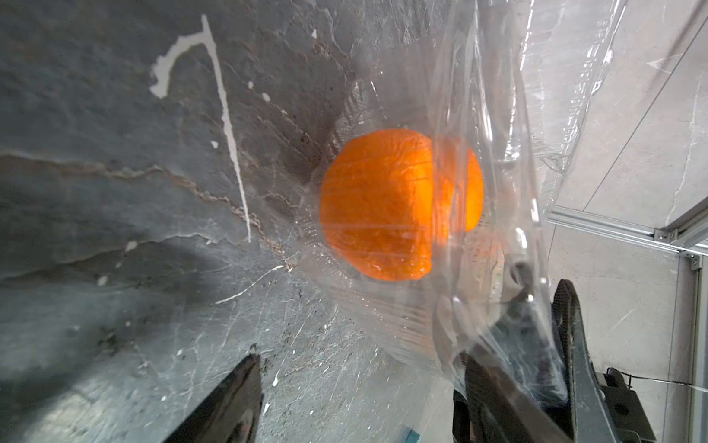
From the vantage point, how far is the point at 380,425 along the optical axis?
0.36 m

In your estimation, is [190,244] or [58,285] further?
[190,244]

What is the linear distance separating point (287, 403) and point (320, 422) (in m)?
0.06

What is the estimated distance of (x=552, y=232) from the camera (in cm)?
76.3

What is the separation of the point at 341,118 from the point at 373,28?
0.158 feet

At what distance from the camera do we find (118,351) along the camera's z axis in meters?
0.09

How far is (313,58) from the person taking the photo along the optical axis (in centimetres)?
11.8

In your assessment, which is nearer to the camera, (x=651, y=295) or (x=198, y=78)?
(x=198, y=78)

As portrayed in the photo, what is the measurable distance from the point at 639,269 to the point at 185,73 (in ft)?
3.07

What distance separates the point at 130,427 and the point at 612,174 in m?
0.78

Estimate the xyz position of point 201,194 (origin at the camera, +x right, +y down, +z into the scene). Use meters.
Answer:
(-0.048, -0.008, 0.094)

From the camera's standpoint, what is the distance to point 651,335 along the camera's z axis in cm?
61.1

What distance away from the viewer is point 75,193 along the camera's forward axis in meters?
0.07

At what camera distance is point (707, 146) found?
1.429ft

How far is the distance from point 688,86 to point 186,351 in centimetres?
63.1

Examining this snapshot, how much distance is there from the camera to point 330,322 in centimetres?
18.8

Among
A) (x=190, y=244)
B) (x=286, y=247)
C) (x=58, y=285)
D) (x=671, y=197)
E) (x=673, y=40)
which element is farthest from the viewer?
(x=671, y=197)

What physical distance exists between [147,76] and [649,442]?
256mm

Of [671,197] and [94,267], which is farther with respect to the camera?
[671,197]

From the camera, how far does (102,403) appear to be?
0.283ft

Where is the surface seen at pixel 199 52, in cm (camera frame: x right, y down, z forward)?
(-4.3, -4.4, 8.2)

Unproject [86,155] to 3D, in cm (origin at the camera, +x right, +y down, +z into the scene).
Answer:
(-6.1, -1.4, 6.8)

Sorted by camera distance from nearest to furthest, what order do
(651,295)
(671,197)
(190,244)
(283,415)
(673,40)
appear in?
(190,244)
(283,415)
(673,40)
(671,197)
(651,295)
